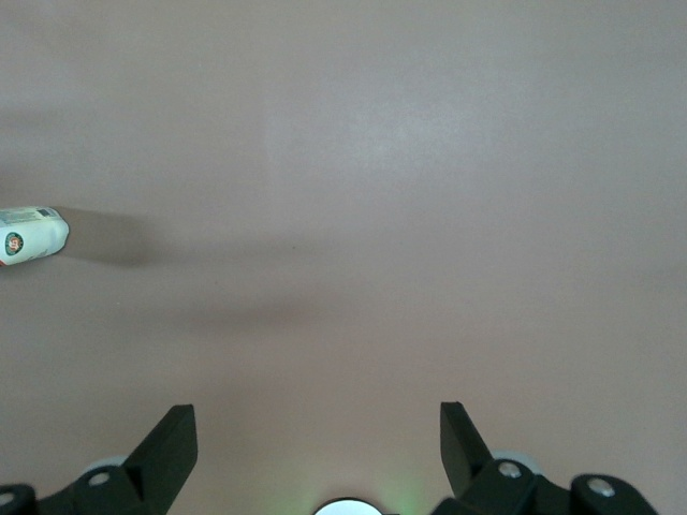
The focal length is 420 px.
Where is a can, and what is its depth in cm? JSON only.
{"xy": [32, 237], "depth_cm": 53.3}
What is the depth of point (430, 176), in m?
0.623
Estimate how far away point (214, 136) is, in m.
0.605
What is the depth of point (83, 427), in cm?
69.0
